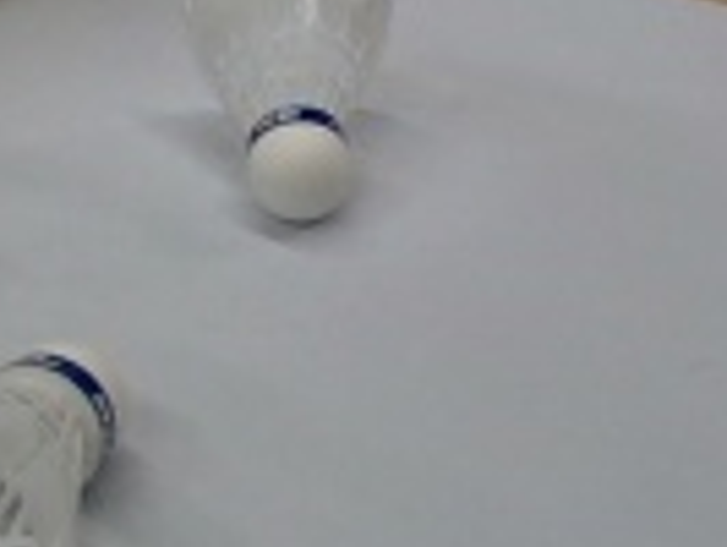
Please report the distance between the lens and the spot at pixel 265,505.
Around 22.2 centimetres.
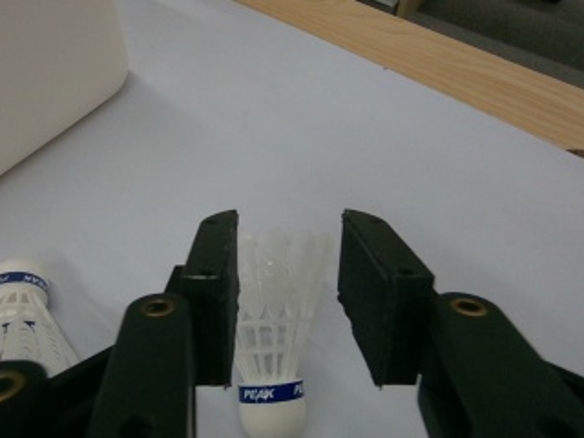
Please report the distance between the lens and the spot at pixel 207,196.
Around 22.2 centimetres.
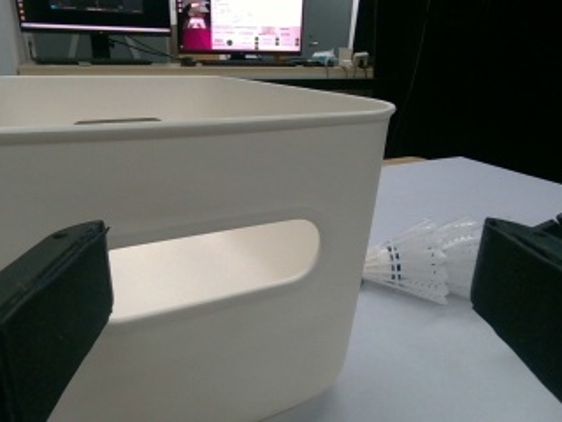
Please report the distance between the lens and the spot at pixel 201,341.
Around 13.8 centimetres.
